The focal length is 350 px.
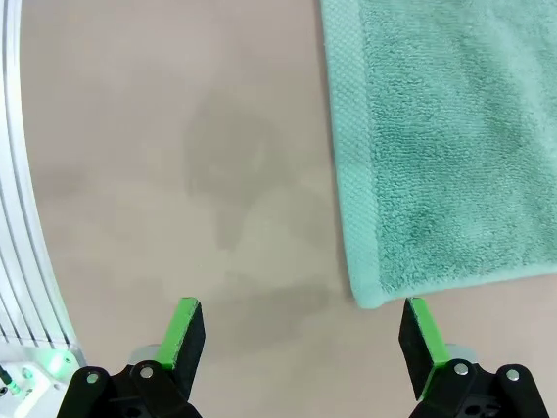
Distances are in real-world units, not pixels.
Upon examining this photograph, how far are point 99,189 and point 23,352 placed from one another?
0.37 meters

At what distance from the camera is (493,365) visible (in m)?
0.20

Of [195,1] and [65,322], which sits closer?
[195,1]

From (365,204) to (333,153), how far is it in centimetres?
2.9

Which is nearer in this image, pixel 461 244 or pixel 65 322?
pixel 461 244

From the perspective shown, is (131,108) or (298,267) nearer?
(131,108)

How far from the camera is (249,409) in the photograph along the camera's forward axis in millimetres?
207

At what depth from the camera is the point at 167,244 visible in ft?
0.56

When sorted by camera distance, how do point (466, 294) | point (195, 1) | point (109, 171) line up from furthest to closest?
1. point (466, 294)
2. point (109, 171)
3. point (195, 1)

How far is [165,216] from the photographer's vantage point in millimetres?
166

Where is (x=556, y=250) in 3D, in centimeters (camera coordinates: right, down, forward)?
(17.6, 2.5, 17.4)

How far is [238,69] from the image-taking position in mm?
146

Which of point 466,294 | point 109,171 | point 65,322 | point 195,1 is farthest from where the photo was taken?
point 65,322

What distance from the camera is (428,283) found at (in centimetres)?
17.9

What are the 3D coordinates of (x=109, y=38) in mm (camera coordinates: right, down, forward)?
(-80, -80, 139)

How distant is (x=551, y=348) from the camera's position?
0.20m

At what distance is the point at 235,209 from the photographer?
6.50 inches

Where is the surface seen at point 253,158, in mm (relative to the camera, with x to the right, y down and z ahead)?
(-11, -23, 158)

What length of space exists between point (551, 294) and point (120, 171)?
0.898 ft

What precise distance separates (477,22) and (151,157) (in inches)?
6.73

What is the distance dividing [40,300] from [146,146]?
1.039 ft

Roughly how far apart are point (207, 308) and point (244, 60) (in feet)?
0.41

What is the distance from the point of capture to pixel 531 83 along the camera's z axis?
14.5 cm
